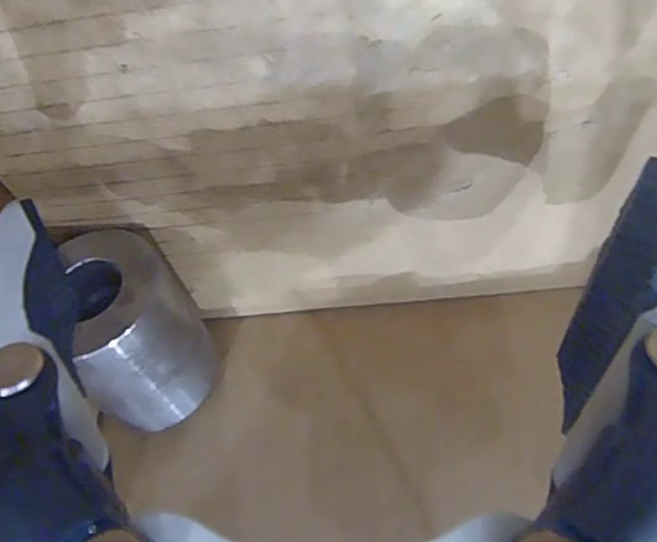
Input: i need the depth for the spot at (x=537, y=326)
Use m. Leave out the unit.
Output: 0.199
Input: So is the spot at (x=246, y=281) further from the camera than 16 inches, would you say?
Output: no
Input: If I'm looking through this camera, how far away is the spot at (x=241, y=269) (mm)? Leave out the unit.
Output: 207
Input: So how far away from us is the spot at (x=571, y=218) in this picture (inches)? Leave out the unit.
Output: 7.2
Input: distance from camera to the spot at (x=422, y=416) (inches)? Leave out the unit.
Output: 7.6
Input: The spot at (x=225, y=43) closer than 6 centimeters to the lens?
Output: no
